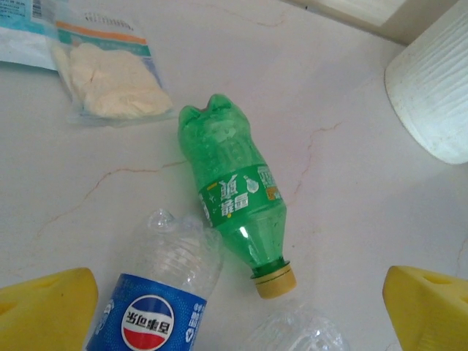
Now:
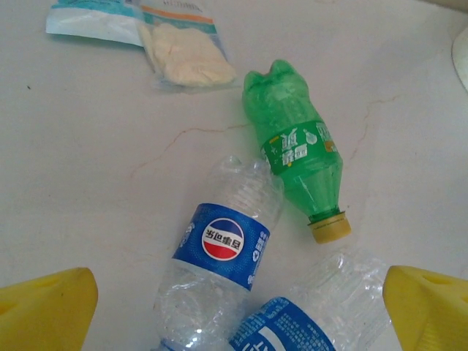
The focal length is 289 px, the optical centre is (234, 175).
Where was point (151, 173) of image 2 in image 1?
[65, 229]
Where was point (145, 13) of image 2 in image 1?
[60, 30]
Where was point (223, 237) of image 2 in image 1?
[148, 320]
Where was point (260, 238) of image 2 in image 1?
[194, 312]
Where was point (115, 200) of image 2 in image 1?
[13, 269]
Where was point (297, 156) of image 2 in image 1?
[237, 207]
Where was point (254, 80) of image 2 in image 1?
[190, 116]
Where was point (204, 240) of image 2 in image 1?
[124, 326]
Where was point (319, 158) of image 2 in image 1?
[261, 208]
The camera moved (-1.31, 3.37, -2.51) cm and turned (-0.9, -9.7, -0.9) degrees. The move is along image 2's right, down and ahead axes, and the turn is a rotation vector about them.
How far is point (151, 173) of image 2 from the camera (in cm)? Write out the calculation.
In image 1: (65, 229)
Lens distortion: small
With the camera's turn undone = (65, 229) rotated by (0.9, 9.7, 0.9) degrees = (125, 218)
Parallax in y = 218 - 173 = 45 px
Pixels from centre = 218 - 175 = 43 px
Depth = (focal length × move down - pixels from centre × move ahead) / parallax = (289 × 3.37 - 43 × (-2.51)) / 45 = (973.93 - (-107.93)) / 45 = 1081.86 / 45 = 24.0 cm
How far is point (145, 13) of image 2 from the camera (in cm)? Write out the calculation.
In image 1: (60, 30)
Lens distortion: small
With the camera's turn undone = (60, 30) rotated by (0.9, 9.7, 0.9) degrees = (122, 34)
Parallax in x = 122 - 145 = -23 px
Pixels from centre = 122 - 234 = -112 px
Depth = (focal length × move right - pixels from centre × move ahead) / parallax = (289 × (-1.31) - (-112) × (-2.51)) / (-23) = (-378.59 - 281.12) / (-23) = -659.71 / (-23) = 28.7 cm
